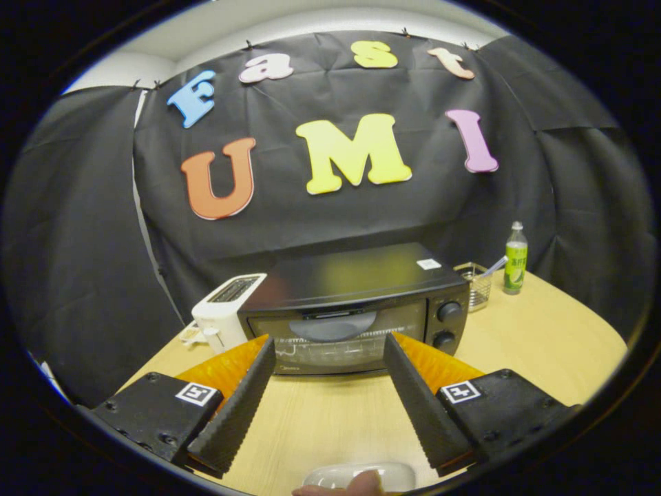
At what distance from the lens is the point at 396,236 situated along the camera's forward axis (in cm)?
69.7

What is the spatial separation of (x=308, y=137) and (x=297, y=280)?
608 millimetres

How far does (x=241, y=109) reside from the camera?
0.690m

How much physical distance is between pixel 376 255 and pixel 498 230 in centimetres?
59.1

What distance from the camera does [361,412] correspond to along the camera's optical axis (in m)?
0.243

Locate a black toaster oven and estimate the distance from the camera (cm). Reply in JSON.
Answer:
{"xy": [359, 302], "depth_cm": 26.1}

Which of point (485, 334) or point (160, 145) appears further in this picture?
point (160, 145)

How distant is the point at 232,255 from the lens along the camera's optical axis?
760mm

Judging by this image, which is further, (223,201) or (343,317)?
(223,201)

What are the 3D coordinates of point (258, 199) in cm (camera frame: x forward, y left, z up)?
(72.9, 24.5, 19.2)

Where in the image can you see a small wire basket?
(476, 283)

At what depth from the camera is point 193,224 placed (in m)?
0.760

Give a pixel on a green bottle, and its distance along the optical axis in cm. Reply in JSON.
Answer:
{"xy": [516, 259], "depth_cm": 39.6}

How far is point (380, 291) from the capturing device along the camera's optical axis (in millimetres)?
275

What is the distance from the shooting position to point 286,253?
2.430ft

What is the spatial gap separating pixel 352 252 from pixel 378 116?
1.970 ft

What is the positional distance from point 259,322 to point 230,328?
13.8 centimetres

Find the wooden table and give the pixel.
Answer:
(538, 337)

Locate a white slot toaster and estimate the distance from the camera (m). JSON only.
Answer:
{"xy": [224, 309], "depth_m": 0.358}

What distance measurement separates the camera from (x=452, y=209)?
26.24 inches

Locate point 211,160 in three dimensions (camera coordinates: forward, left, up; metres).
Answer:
(0.725, 0.460, 0.392)

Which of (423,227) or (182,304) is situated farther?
(182,304)
